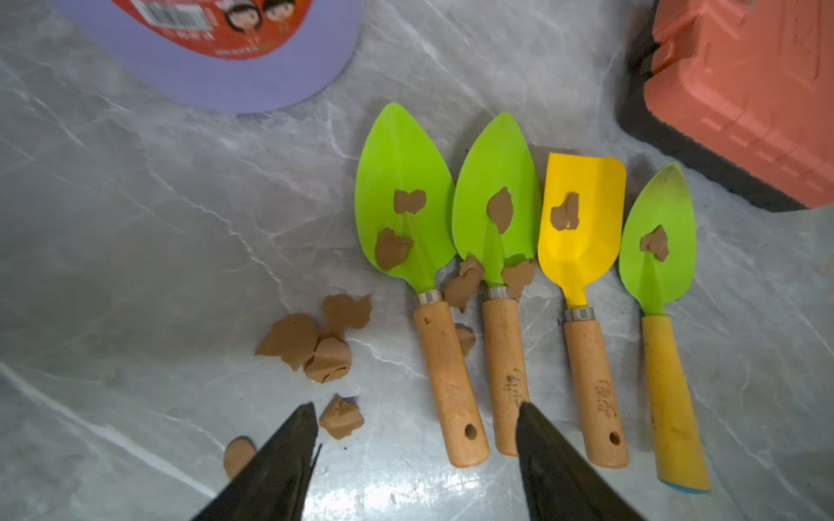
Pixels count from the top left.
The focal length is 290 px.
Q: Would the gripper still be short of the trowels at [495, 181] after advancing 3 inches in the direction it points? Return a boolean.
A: True
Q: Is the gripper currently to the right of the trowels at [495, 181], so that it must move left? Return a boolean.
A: False
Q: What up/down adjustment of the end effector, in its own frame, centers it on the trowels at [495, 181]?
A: Up by 1.6 inches
